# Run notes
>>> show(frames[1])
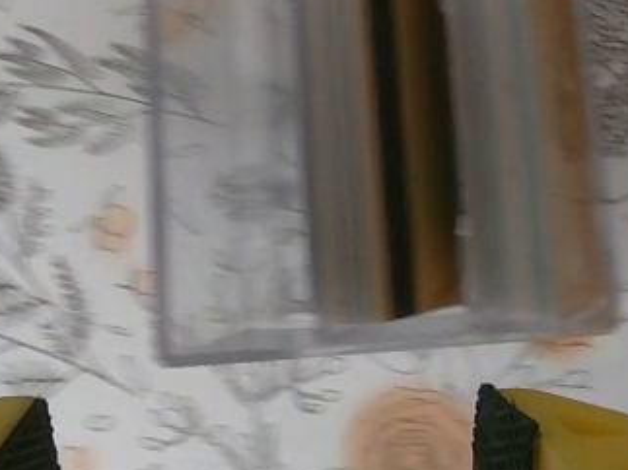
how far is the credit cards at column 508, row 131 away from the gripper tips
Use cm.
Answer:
About 9.5 centimeters.
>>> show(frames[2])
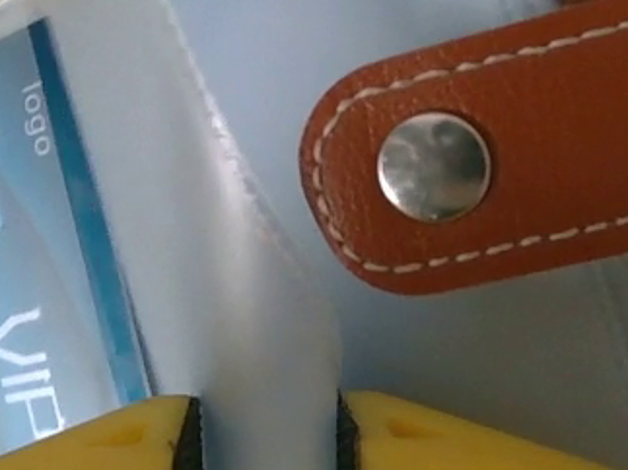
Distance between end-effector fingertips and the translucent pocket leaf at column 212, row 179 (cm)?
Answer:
About 3.2 centimeters.
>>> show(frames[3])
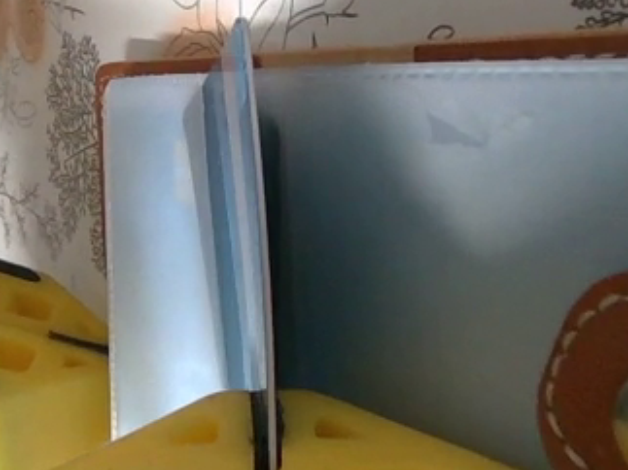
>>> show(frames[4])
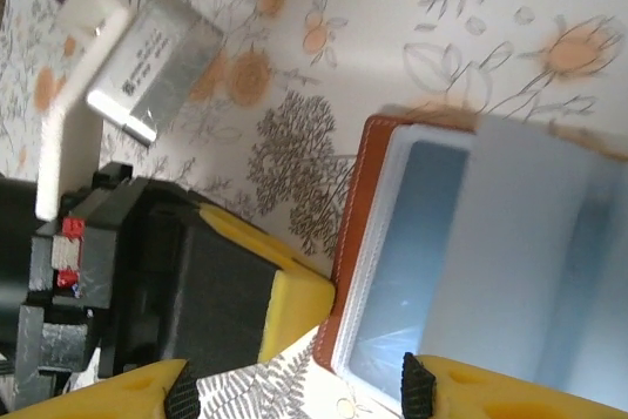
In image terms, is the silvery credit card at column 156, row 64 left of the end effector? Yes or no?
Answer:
Yes.
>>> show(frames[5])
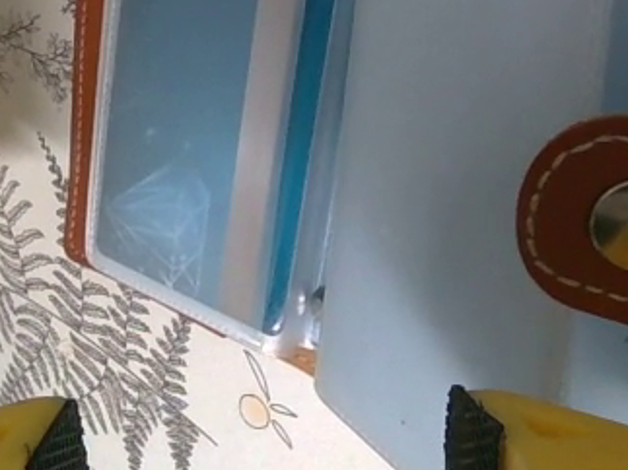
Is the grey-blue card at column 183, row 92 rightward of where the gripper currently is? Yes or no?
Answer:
No.
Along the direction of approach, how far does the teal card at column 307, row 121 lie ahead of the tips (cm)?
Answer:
About 5.8 centimeters.
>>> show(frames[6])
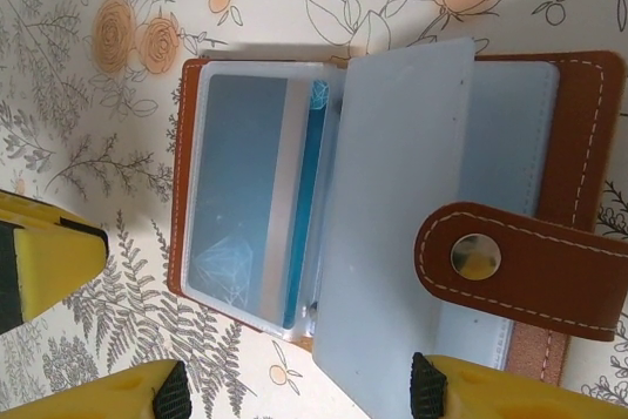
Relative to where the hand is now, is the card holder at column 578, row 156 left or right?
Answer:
Right.
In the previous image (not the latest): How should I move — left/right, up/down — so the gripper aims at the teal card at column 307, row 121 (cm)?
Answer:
0.9 centimeters to the right, 1.6 centimeters up.
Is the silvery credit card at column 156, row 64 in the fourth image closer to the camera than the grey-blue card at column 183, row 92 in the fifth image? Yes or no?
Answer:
Yes.
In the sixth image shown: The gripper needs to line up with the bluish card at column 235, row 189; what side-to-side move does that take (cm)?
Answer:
2.3 centimeters to the left.
